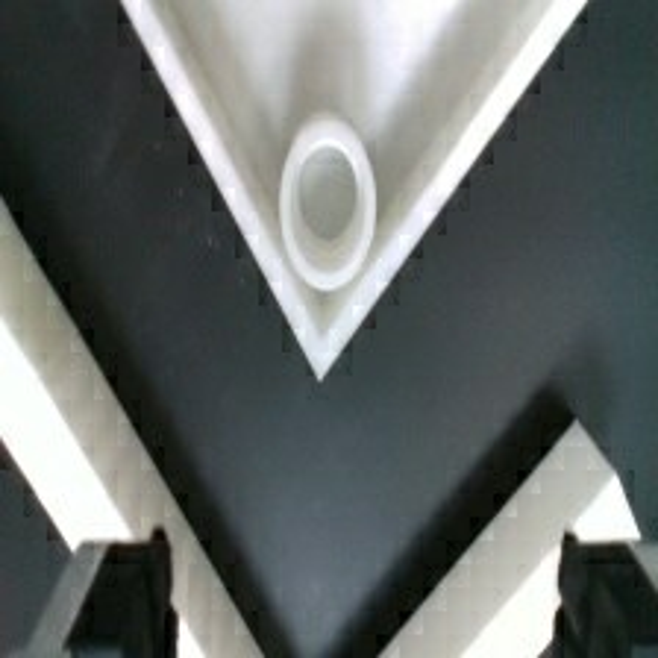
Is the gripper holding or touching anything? Its fingers are wide apart with nothing clearly held between them, though they overlap the white bars in view.
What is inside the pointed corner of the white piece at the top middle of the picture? A white ring-shaped socket
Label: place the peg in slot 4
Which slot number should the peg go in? Slot 4
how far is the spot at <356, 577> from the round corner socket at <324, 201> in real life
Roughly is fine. 10 centimeters
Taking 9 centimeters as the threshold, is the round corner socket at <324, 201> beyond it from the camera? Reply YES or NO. YES
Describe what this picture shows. A dark surface is seen from above with a white V-shaped corner holding a round socket at the top, white bars slanting in from the lower left and lower right, and dark gripper fingers at the bottom corners.
